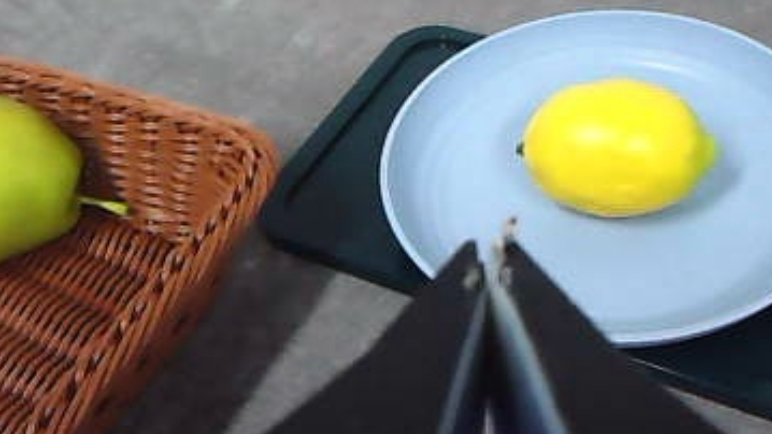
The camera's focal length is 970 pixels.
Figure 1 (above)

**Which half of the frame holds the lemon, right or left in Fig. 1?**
right

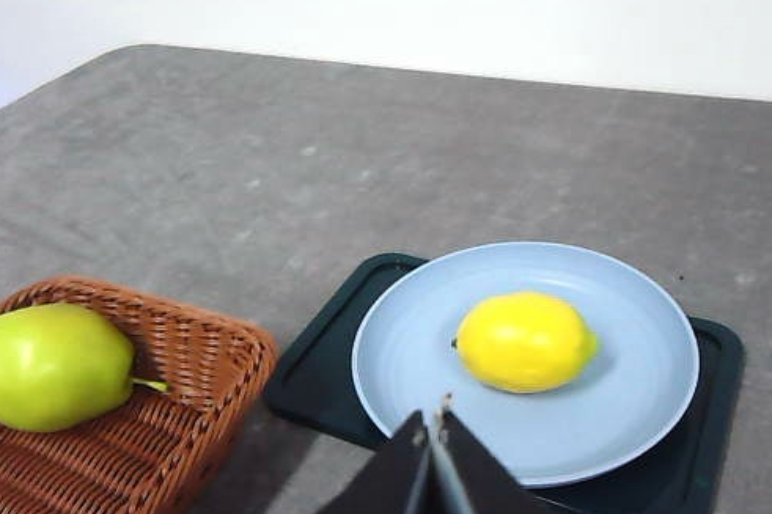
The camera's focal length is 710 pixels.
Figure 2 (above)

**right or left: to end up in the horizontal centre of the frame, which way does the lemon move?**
left

